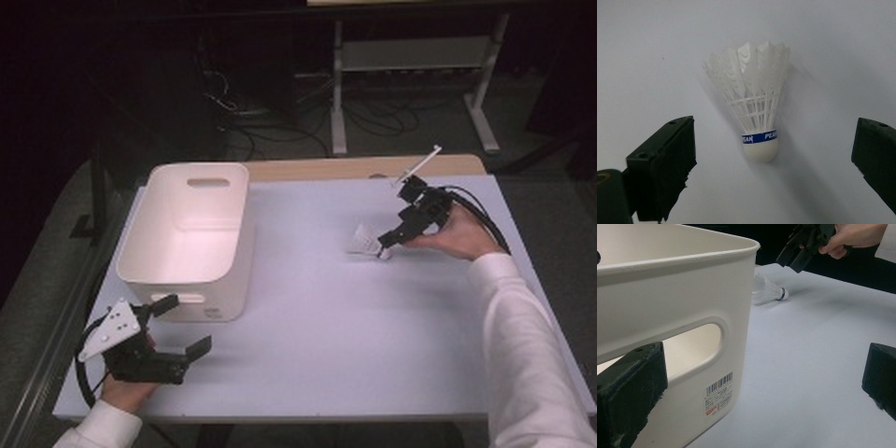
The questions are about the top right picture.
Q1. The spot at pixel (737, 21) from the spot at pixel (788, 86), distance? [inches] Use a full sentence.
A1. distance from the spot at pixel (737, 21) to the spot at pixel (788, 86) is roughly 3.3 inches

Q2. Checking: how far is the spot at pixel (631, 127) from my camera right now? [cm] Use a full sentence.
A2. The camera is separated from the spot at pixel (631, 127) by 18.7 centimetres.

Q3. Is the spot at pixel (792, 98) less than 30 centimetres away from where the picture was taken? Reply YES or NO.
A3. YES.

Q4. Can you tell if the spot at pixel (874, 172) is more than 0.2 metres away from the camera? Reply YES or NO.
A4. NO.

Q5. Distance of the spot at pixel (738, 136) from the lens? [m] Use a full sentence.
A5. The estimated depth of the spot at pixel (738, 136) from the camera is 0.168 metres.

